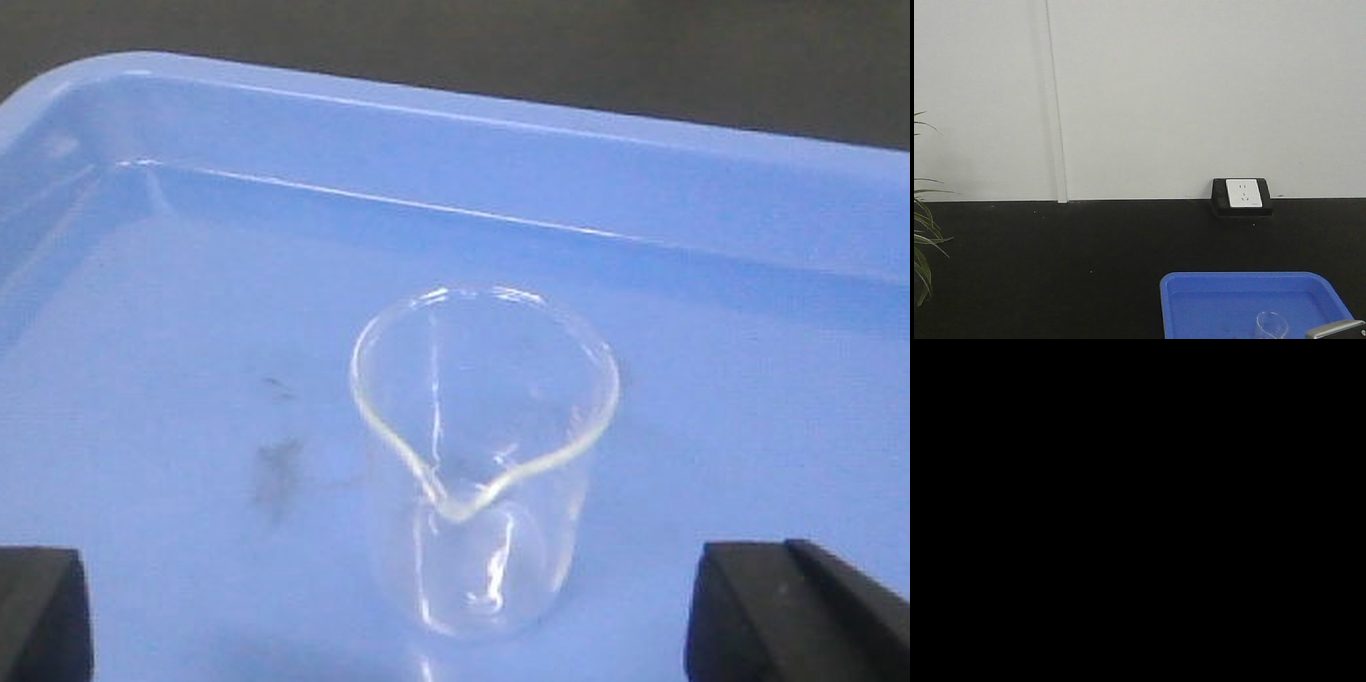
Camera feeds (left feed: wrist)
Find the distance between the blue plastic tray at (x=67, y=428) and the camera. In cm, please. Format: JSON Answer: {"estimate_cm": 24.6}
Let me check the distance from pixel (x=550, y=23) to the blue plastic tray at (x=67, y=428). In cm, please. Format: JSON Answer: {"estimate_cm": 27.5}
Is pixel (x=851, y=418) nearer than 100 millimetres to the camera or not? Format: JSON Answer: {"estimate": false}
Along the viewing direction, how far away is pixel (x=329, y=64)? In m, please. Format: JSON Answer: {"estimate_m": 0.386}
